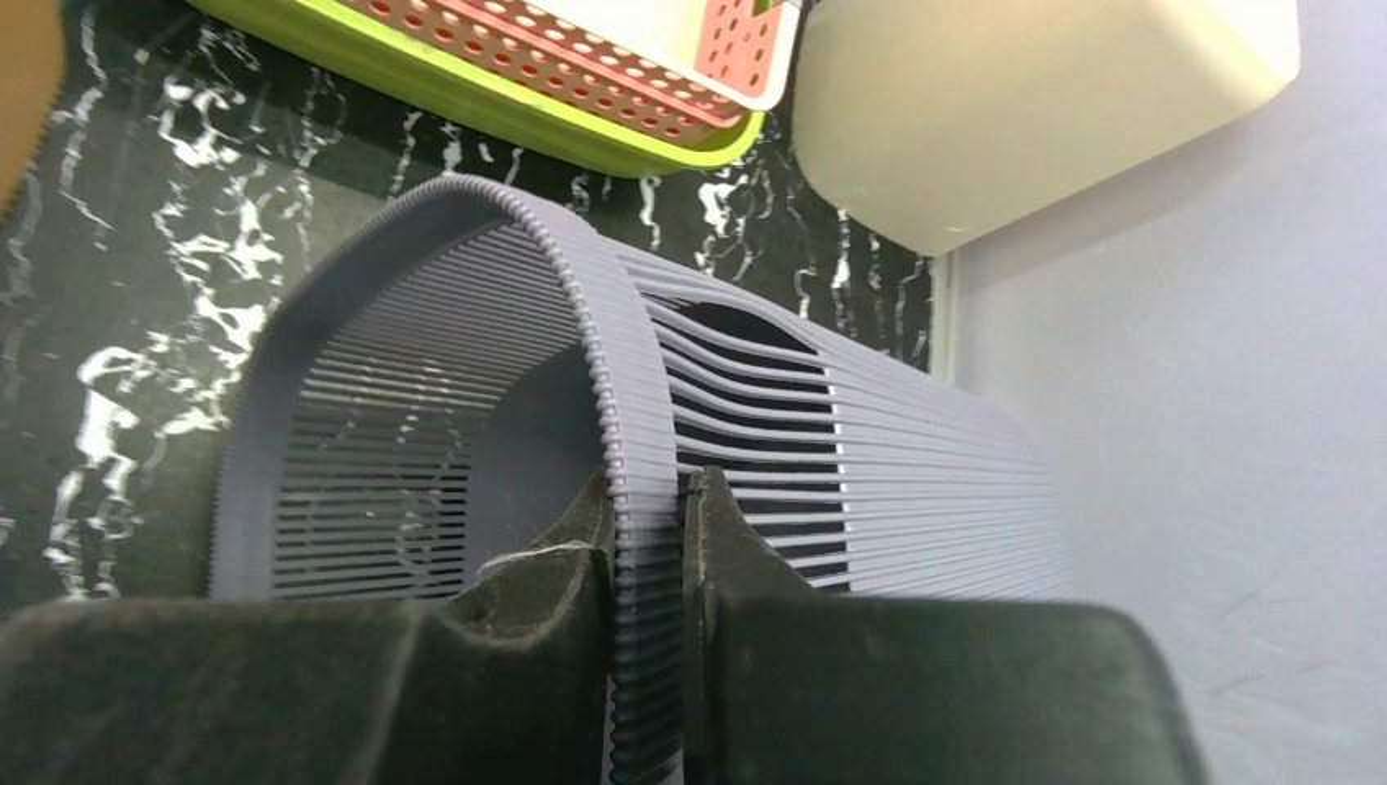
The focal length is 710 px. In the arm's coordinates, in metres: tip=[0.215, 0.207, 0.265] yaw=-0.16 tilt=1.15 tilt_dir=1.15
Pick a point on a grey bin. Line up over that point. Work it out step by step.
Grey bin: pixel (493, 352)
Where the gripper would land: (454, 516)
Error right in the image ≈ -0.005 m (measured parallel to the ground, though from here the point appears right of the landing spot)
Error up in the image ≈ 0.056 m
Image right, in the arm's axes = (cos(yaw), sin(yaw)) = (cos(-0.16), sin(-0.16)) = (0.987, -0.159)
Image up, in the arm's axes = (-sin(yaw), cos(yaw)) = (0.159, 0.987)
Move = error right · image right + error up · image up = -0.005 · (0.987, -0.159) + 0.056 · (0.159, 0.987) = (0.004, 0.056) m
Goal = tip + move = (0.215, 0.207) + (0.004, 0.056) = (0.219, 0.263) m
Distance to move = √(0.004² + 0.056²) = 0.056 m
Lined up to begin with (within 0.02 m)? 0.056 ≥ 0.02, so no
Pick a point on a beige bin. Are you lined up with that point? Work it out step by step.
Beige bin: pixel (980, 105)
Where the gripper would land: (454, 516)
Error right in the image ≈ 0.301 m
Error up in the image ≈ 0.265 m
Image right, in the arm's axes = (cos(yaw), sin(yaw)) = (cos(-0.16), sin(-0.16)) = (0.987, -0.159)
Image up, in the arm's axes = (-sin(yaw), cos(yaw)) = (0.159, 0.987)
Move = error right · image right + error up · image up = 0.301 · (0.987, -0.159) + 0.265 · (0.159, 0.987) = (0.339, 0.214) m
Goal = tip + move = (0.215, 0.207) + (0.339, 0.214) = (0.554, 0.421) m
Distance to move = √(0.339² + 0.214²) = 0.401 m
Lined up (within 0.02 m)? 0.401 ≥ 0.02, so no
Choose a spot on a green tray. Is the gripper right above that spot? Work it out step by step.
Green tray: pixel (349, 53)
Where the gripper would land: (454, 516)
Error right in the image ≈ -0.060 m
Error up in the image ≈ 0.218 m
Image right, in the arm's axes = (cos(yaw), sin(yaw)) = (cos(-0.16), sin(-0.16)) = (0.987, -0.159)
Image up, in the arm's axes = (-sin(yaw), cos(yaw)) = (0.159, 0.987)
Move = error right · image right + error up · image up = -0.060 · (0.987, -0.159) + 0.218 · (0.159, 0.987) = (-0.025, 0.225) m
Goal = tip + move = (0.215, 0.207) + (-0.025, 0.225) = (0.190, 0.432) m
Distance to move = √((-0.025)² + 0.225²) = 0.226 m
Lined up (within 0.02 m)? 0.226 ≥ 0.02, so no
